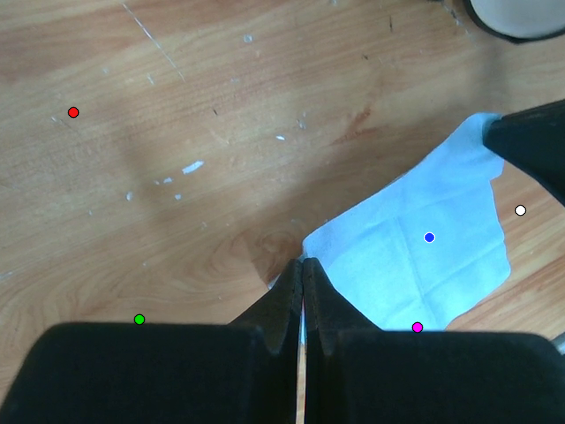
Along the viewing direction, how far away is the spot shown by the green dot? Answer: 165 mm
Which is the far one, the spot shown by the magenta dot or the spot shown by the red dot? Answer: the spot shown by the magenta dot
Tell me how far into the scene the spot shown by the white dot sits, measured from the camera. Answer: 221 mm
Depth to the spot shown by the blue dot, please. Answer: 203 mm
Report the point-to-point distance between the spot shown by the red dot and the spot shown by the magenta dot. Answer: 197 mm
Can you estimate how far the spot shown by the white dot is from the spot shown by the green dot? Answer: 217 mm
